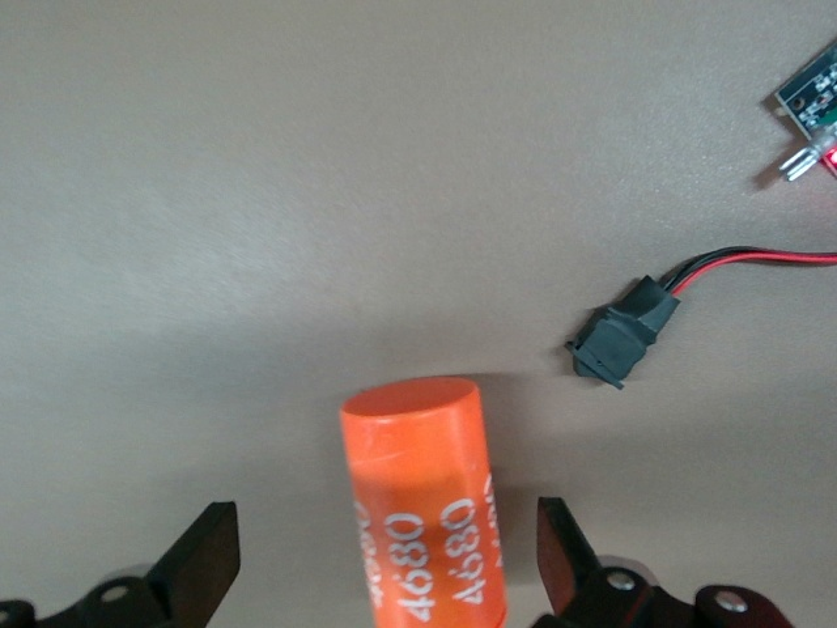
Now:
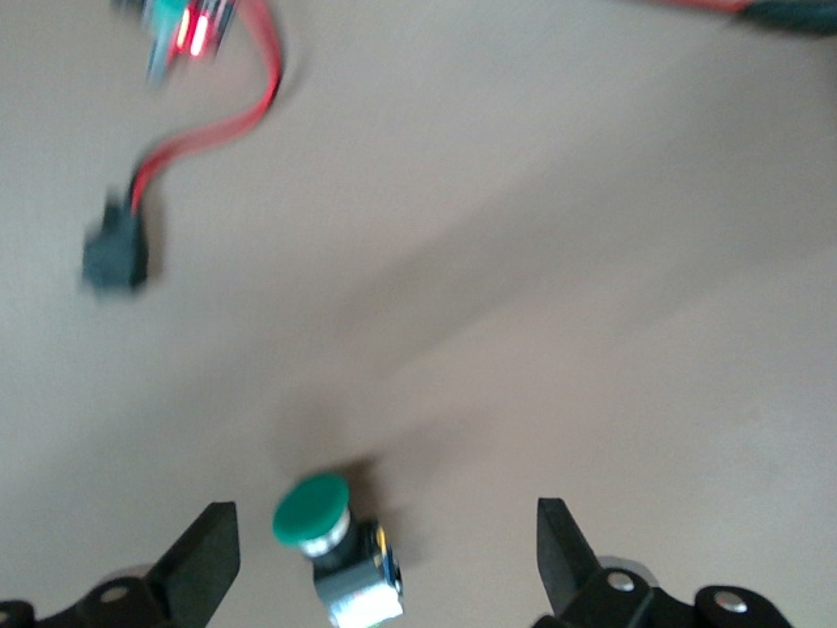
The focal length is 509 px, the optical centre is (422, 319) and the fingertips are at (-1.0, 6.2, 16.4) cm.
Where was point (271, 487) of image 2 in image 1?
out of view
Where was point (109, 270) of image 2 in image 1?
[611, 348]
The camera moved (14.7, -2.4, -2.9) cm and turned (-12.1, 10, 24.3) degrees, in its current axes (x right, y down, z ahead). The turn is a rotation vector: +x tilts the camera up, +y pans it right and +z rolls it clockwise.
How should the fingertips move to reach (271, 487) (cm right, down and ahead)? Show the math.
In image 1: out of view, so can't triangulate
Depth by eye ≈ 25.2 cm
Right of the camera = (x - centre x) · depth / focal length = (271 - 422) · 25.2 / 509 = -7.5 cm
Down from the camera = (y - centre y) · depth / focal length = (487 - 319) · 25.2 / 509 = 8.3 cm
Offset = (right, down, depth) - fingertips = (-7.5, 8.3, 25.2) - (-1.0, 6.2, 16.4) = (-6.5, 2.1, 8.8) cm
Would closing now pinch that exact spot? no
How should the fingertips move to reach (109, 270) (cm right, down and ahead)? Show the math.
In image 1: (611, 348)
Lens distortion: small
Without the rotation = (611, 348) rotated by (12.1, -10, -24.3) degrees = (494, 183)
Parallax in x = 494 - 109 = 385 px
Pixels from centre = 494 - 422 = 72 px
Depth = (focal length · move right - pixels from centre · move ahead) / parallax = (509 · 14.7 - 72 · (-2.9)) / 385 = (7482.3 - (-208.8)) / 385 = 7691.1 / 385 = 20.0 cm
Right of the camera ≈ -12.5 cm
Down from the camera ≈ -2.0 cm
Offset = (right, down, depth) - fingertips = (-12.5, -2.0, 20.0) - (-1.0, 6.2, 16.4) = (-11.5, -8.2, 3.6) cm
Would closing now pinch that exact spot? no
